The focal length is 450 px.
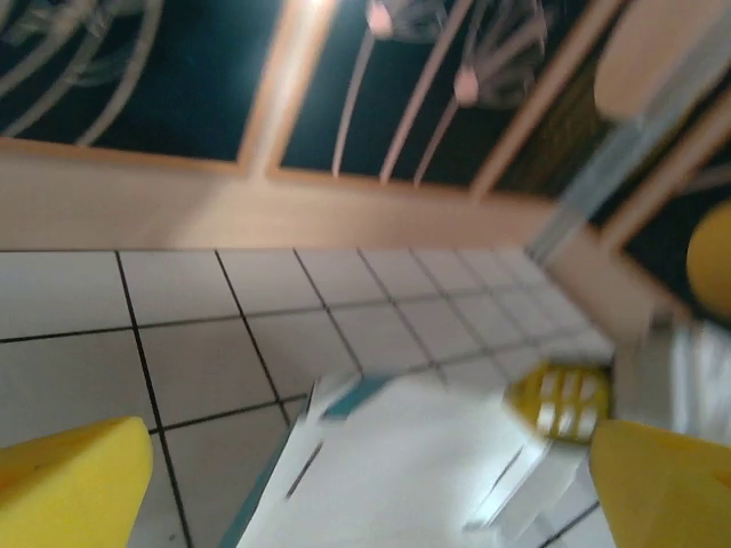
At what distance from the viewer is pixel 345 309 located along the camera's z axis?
52.5 centimetres

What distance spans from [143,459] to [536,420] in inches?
8.72

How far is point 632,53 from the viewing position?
607mm

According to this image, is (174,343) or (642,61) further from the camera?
(642,61)

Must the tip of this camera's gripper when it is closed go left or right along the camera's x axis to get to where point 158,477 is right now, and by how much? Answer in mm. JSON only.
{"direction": "left", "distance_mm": 144}

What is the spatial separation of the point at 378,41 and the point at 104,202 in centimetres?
29.0

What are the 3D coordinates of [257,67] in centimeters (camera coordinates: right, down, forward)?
(-9.0, -17.7, 38.2)

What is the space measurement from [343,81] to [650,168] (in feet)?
1.891

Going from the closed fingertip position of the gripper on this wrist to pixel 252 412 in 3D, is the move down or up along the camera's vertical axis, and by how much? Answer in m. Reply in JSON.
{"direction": "down", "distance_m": 0.080}

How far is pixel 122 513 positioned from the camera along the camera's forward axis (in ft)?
0.277

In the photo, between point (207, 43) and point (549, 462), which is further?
point (207, 43)

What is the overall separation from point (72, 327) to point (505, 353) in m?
0.489

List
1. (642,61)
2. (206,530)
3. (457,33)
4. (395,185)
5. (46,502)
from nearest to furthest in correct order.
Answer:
(46,502)
(206,530)
(457,33)
(395,185)
(642,61)

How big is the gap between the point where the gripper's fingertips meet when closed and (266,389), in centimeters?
32.7

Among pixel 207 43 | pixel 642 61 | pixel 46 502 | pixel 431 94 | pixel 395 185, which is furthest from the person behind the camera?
pixel 642 61

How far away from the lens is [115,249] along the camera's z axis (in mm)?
443

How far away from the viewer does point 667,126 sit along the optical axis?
0.706 meters

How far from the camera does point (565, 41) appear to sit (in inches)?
20.90

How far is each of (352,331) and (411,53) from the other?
294 mm

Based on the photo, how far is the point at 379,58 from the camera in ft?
1.413

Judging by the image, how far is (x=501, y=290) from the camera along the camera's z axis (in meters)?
0.720

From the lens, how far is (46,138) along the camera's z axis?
1.127 feet

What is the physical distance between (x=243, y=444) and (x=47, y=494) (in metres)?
0.312

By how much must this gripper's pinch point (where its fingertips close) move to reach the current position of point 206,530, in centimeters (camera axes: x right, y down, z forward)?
(-10.7, 13.7, 20.8)

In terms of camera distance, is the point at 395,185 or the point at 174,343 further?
the point at 395,185

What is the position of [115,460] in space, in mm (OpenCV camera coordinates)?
(-45, 34, 82)

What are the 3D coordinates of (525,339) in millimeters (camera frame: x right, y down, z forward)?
(232, 90, 645)
